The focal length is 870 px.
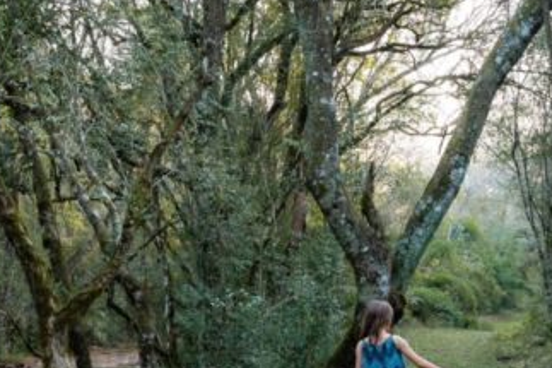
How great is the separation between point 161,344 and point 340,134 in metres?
7.08

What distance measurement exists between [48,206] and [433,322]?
2107 cm

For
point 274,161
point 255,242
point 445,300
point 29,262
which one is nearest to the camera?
point 29,262

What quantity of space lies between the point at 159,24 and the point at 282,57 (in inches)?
160

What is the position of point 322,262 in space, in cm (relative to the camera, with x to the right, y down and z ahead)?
(83, 142, 1546)

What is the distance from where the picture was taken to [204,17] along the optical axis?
14094mm

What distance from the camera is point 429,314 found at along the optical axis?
99.5ft

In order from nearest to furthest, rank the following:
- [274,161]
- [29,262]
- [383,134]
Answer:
[29,262] → [274,161] → [383,134]

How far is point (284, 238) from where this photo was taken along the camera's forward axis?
636 inches

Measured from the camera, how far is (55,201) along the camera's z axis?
12277 mm

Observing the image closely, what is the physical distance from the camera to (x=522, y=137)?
21454 mm

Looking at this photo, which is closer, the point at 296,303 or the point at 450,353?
the point at 296,303

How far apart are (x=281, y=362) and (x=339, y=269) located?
105 inches

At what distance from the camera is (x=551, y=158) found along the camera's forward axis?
20475 millimetres

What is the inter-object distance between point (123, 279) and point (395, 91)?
1048cm

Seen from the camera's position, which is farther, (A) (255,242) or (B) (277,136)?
(B) (277,136)

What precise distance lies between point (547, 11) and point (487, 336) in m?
15.5

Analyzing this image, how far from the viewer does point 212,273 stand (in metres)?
14.2

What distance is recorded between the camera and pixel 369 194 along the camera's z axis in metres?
15.1

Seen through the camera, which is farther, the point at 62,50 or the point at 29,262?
the point at 62,50

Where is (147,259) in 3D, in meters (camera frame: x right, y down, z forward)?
(-2.21, 1.31, 14.87)

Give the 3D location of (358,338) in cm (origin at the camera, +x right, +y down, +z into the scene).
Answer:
(125, 235, 1306)

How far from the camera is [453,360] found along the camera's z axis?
792 inches
